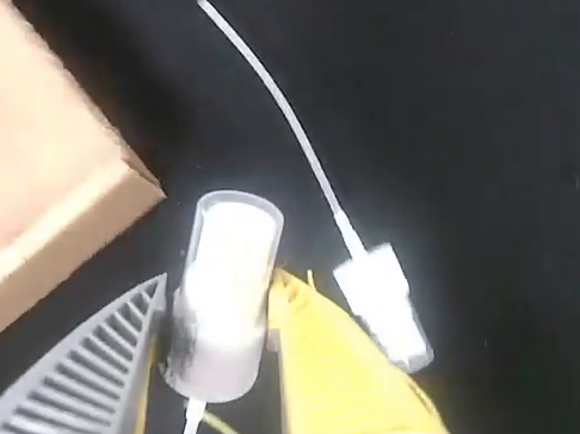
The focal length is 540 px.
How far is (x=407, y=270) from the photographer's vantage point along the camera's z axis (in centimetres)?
20.9

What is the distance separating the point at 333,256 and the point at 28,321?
0.124 metres

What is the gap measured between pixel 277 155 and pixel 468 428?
122 mm

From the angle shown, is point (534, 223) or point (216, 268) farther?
point (534, 223)

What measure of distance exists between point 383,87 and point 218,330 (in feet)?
0.448

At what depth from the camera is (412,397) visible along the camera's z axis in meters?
0.094

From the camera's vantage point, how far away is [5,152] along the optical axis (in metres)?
0.219

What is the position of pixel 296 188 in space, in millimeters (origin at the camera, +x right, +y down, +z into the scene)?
(3, -11, 214)

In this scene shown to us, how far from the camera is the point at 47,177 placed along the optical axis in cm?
21.7

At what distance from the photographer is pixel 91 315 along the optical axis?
0.209 m

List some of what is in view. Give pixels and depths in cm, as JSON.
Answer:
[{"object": "black desk", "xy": [493, 113], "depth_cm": 21.6}]

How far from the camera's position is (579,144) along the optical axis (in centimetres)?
21.4

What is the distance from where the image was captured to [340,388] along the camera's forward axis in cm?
9.6

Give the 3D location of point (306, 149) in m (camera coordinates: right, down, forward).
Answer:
(0.006, -0.027, 0.216)

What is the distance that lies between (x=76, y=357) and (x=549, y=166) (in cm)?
18.4

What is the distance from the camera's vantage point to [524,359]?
205 millimetres

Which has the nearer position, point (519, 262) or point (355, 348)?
point (355, 348)
